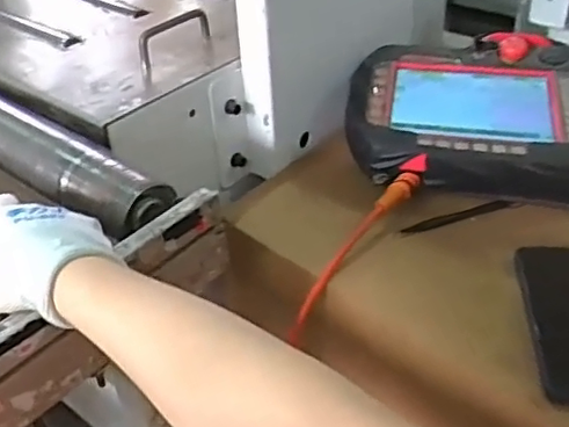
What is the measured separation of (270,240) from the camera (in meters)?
0.720

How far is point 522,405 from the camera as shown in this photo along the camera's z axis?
0.526m

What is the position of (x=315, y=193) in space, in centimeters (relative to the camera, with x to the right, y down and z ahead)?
(3.4, -2.2, 74.8)

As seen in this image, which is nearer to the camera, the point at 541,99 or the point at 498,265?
the point at 498,265

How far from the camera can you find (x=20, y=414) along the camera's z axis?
1.473 feet

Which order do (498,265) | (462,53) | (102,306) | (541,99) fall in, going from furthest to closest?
(462,53)
(541,99)
(498,265)
(102,306)

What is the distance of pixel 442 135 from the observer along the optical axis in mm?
698

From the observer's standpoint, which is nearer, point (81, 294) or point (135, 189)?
point (81, 294)

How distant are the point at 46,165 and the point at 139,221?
0.368 ft

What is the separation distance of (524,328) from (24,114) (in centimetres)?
48.9

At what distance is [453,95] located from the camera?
0.771m

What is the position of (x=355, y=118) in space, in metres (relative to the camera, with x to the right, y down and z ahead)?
(0.074, -0.098, 0.721)

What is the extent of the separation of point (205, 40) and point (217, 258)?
299 millimetres

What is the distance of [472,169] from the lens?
0.690m

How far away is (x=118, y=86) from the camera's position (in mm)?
675

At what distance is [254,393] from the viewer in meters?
0.316

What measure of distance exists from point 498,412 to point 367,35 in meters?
0.530

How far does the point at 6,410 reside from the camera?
44.0 centimetres

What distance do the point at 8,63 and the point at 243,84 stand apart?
0.843 feet

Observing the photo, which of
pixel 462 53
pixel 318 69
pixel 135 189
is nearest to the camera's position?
pixel 135 189

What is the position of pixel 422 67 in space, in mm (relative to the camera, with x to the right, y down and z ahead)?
(157, -166, 791)

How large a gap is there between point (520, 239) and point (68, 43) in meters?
0.527

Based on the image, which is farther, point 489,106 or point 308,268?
point 489,106
